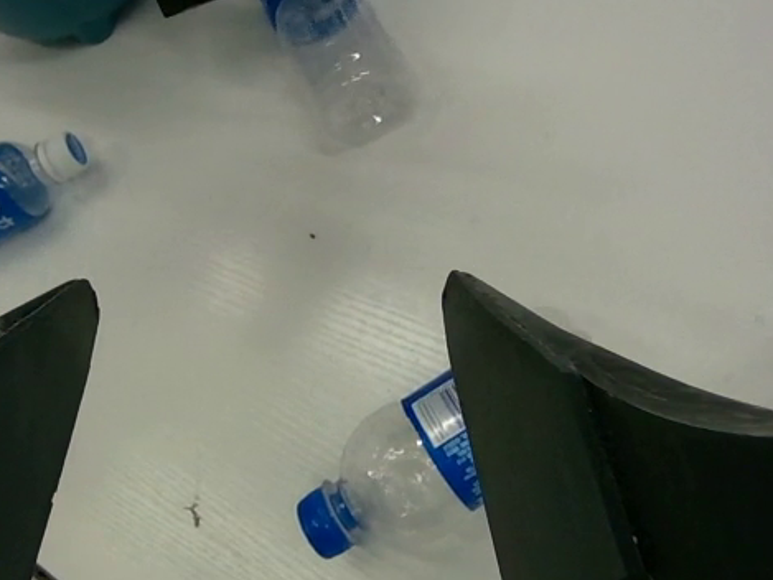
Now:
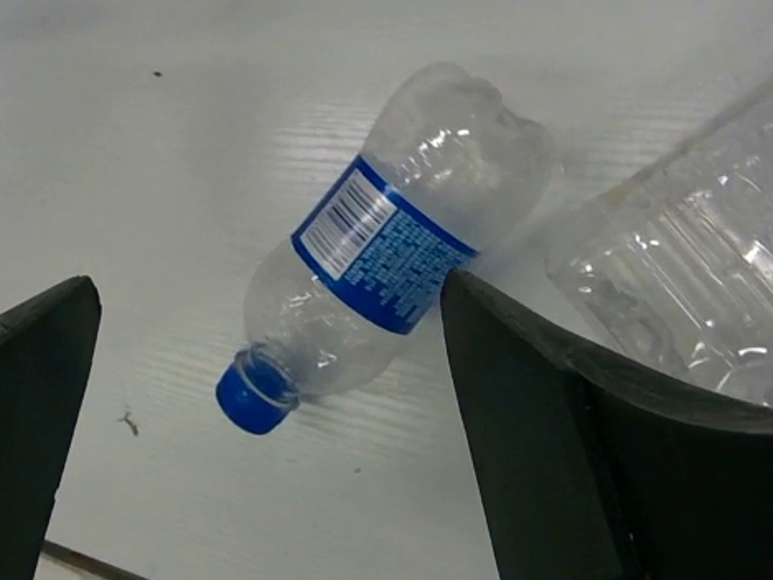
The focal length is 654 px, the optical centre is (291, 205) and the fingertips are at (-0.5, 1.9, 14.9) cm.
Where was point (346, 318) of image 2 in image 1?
[433, 480]
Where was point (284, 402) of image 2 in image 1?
[353, 536]
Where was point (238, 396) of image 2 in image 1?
[317, 517]
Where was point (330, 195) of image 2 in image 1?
[443, 379]
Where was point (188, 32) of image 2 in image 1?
[348, 211]
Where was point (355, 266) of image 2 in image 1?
[453, 441]
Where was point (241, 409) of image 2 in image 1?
[317, 529]
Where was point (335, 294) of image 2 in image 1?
[431, 458]
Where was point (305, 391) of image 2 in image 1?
[378, 532]
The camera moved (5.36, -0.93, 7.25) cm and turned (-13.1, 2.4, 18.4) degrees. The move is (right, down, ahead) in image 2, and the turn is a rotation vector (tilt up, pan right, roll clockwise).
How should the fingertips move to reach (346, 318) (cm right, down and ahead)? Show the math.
Same point in image 1: (433, 480)
Lens distortion: small
Without the rotation = (433, 480) rotated by (13.1, -2.4, -18.4) degrees = (449, 268)
Shift in x = 449 - 346 = 103 px
Pixels from centre = 449 - 291 = 158 px
Depth = (focal length * move right - pixels from centre * move ahead) / shift = (654 * 5.36 - 158 * 7.25) / 103 = (3505.44 - 1145.5) / 103 = 2359.94 / 103 = 22.9 cm
Right of the camera = (x - centre x) * depth / focal length = (346 - 291) * 22.9 / 654 = 1.9 cm
Down from the camera = (y - centre y) * depth / focal length = (318 - 205) * 22.9 / 654 = 4.0 cm
From the fingertips = (right, down, depth) - fingertips = (1.9, 4.0, 22.9) - (-0.5, 1.9, 14.9) = (2.4, 2.1, 8.0) cm
Is that point where the fingertips would close? no
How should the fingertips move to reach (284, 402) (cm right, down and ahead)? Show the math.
Same point in image 1: (353, 536)
Lens distortion: small
Without the rotation = (353, 536) rotated by (13.1, -2.4, -18.4) degrees = (392, 338)
Shift in x = 392 - 284 = 108 px
Pixels from centre = 392 - 291 = 101 px
Depth = (focal length * move right - pixels from centre * move ahead) / shift = (654 * 5.36 - 101 * 7.25) / 108 = (3505.44 - 732.25) / 108 = 2773.19 / 108 = 25.7 cm
Right of the camera = (x - centre x) * depth / focal length = (284 - 291) * 25.7 / 654 = -0.3 cm
Down from the camera = (y - centre y) * depth / focal length = (402 - 205) * 25.7 / 654 = 7.7 cm
From the fingertips = (right, down, depth) - fingertips = (-0.3, 7.7, 25.7) - (-0.5, 1.9, 14.9) = (0.2, 5.8, 10.8) cm
Is that point where the fingertips would close? no
